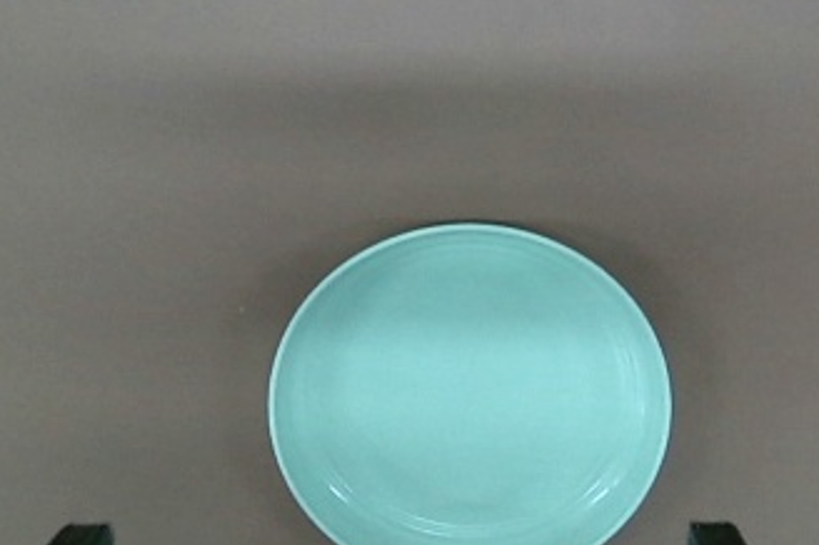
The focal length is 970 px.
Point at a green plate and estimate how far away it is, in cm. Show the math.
Position in the image: (470, 406)
Edges: (270, 407), (670, 407)
Apparent size = 670 - 270 = 400 px
True size ≈ 19.7 cm
Distance = focal length * true size / apparent size = 970 * 19.7 / 400 = 47.8 cm
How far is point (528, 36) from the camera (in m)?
0.458
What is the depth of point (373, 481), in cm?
50.6
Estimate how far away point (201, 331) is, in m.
0.494
